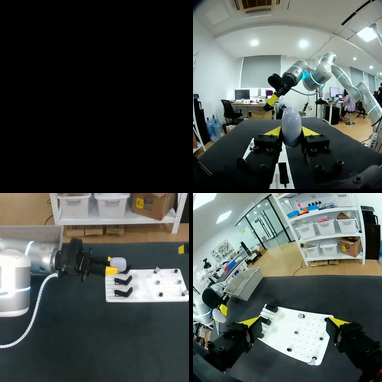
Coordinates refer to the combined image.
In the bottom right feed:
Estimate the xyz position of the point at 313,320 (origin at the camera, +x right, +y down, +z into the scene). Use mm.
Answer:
(79, 104, 260)

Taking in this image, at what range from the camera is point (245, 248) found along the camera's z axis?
3542 mm

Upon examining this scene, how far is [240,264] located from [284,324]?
1.82 meters

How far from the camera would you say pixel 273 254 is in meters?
3.26

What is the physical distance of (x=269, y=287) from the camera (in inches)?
19.89

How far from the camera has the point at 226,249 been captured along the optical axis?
350.6 centimetres

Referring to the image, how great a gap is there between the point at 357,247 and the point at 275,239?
312.6 cm

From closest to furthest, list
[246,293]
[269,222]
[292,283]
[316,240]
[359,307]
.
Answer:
[359,307], [292,283], [246,293], [316,240], [269,222]

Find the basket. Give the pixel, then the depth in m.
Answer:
(247, 282), 0.510 m

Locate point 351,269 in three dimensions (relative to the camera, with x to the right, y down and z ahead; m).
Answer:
(1.066, -0.313, 1.218)

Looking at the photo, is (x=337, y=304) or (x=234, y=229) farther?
(x=234, y=229)

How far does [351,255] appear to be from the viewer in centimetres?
118.4

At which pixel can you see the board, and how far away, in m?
(301,334), 0.246 m

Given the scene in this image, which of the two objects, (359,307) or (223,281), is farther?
(223,281)

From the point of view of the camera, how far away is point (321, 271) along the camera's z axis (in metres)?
1.52

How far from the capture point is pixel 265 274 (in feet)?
7.90

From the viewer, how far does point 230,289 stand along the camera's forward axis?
2.268ft

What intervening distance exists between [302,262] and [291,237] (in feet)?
6.52

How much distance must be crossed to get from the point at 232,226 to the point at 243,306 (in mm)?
5170
